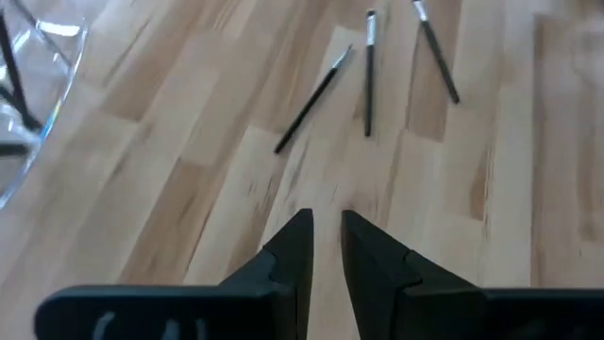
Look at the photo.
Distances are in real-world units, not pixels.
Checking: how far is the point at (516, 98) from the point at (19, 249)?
Around 458 millimetres, point to point.
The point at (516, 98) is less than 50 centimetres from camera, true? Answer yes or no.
Yes
